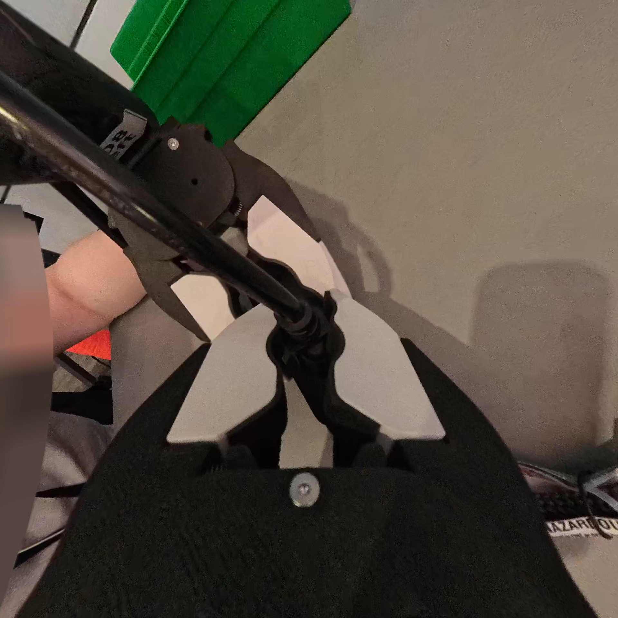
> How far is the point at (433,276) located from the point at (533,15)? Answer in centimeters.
Estimated: 16.6 centimeters.
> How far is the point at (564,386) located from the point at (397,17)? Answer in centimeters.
Estimated: 29.5 centimeters.
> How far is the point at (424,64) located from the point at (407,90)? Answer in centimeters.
Estimated: 2.0 centimeters.
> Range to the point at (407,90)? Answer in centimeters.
It's about 19.3 centimeters away.
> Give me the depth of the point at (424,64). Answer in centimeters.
Looks like 19.0 centimeters.
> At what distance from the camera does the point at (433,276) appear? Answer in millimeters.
154 millimeters.
